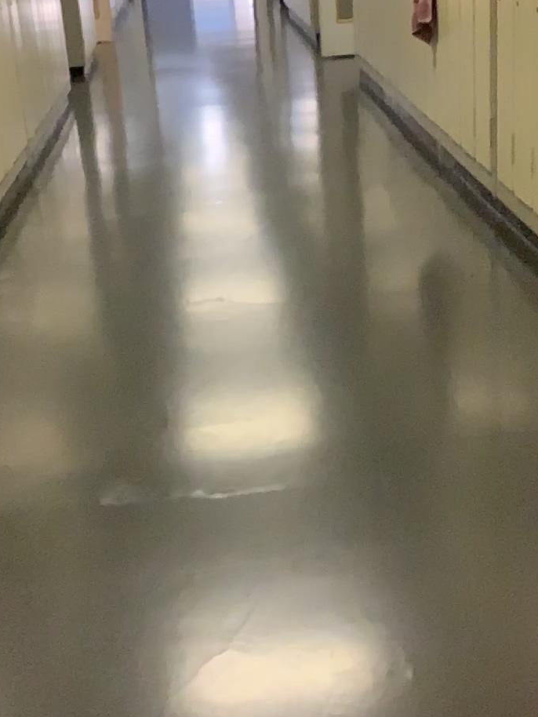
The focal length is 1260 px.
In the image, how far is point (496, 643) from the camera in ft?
8.26

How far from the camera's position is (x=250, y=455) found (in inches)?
136

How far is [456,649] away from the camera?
251 centimetres

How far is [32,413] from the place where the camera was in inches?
151

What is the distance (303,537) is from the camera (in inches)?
118

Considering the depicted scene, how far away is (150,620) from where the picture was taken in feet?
8.89

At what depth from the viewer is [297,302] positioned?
182 inches

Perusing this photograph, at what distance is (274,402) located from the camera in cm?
378

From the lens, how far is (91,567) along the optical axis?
2.95 m

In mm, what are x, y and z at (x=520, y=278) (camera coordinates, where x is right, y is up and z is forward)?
(936, 296, 4665)
